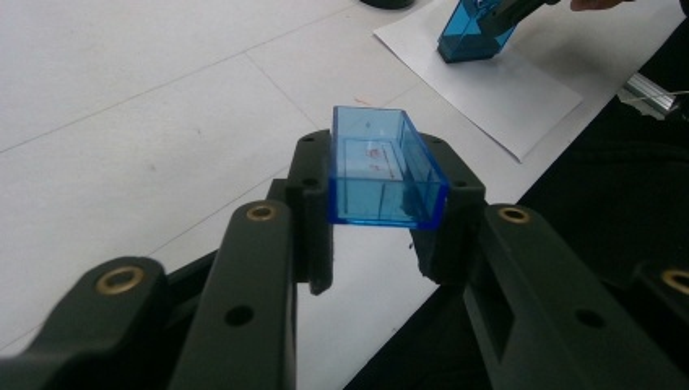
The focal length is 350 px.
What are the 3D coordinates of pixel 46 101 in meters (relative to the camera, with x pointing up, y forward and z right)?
(0.053, 0.198, -0.169)

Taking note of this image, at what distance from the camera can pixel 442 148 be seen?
0.106m

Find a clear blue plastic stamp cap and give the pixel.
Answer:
(382, 174)

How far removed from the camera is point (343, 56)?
0.861 ft

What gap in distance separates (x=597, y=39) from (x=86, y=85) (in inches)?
16.86

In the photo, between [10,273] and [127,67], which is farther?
[127,67]

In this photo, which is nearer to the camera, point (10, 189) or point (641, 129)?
point (10, 189)

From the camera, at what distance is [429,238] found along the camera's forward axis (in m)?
0.095

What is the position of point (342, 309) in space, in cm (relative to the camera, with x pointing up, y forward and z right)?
(-5.7, 17.7, -0.1)

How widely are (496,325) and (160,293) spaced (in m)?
0.067

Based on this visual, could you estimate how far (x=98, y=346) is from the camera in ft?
0.158

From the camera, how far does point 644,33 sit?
0.362 metres

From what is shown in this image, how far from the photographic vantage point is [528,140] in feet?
0.845

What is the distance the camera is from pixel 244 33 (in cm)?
25.4

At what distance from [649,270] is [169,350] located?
0.090 m

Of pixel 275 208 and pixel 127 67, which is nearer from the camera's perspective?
pixel 275 208

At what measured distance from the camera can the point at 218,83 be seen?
0.228m

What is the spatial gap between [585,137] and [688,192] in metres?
0.083
